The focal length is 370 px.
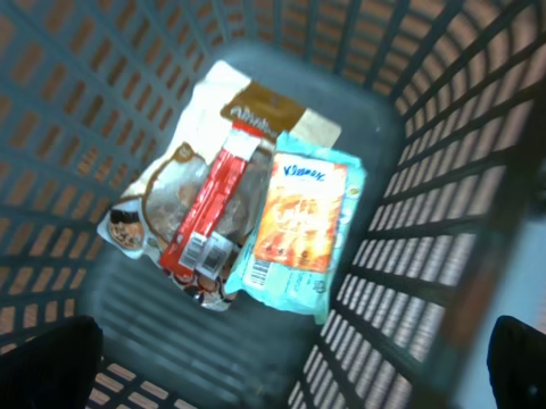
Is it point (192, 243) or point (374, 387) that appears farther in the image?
point (192, 243)

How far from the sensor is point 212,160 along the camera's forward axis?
375mm

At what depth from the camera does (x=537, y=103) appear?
16.3 cm

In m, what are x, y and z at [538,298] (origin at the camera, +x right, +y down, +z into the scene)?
(0.096, 0.034, 0.128)

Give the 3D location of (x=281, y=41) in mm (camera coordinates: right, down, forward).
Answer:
(9, -168, 380)

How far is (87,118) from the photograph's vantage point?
11.21 inches

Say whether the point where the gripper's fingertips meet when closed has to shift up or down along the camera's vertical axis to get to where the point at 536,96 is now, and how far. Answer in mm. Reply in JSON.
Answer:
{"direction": "up", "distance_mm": 85}

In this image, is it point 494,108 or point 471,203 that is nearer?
point 471,203

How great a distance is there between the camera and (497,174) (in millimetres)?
171

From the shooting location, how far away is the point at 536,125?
157 millimetres

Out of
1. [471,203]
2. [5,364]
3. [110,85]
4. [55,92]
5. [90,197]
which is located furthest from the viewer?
[90,197]

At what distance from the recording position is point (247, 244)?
0.916 ft

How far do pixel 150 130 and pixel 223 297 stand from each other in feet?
0.580

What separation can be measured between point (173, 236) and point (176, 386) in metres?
0.146

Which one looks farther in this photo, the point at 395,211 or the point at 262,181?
the point at 262,181

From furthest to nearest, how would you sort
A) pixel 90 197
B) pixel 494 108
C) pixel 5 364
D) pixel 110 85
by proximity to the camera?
pixel 90 197, pixel 110 85, pixel 494 108, pixel 5 364

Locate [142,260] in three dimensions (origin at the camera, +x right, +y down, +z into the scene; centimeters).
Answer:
(-13.1, 5.7, 37.8)

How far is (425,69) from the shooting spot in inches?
12.12

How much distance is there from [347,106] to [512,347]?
0.351m

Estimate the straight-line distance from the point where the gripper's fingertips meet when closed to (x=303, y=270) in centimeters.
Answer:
16.8

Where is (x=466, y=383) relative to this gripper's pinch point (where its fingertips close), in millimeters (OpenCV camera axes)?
(65, 29, 31)

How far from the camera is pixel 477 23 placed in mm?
237

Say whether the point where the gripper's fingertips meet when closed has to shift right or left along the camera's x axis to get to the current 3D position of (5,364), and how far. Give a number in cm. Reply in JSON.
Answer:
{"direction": "left", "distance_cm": 5.1}

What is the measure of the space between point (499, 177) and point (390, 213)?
15.1 centimetres

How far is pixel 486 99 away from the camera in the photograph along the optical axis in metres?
0.223

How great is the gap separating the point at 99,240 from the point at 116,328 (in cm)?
9.1

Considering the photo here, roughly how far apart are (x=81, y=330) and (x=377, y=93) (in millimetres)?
363
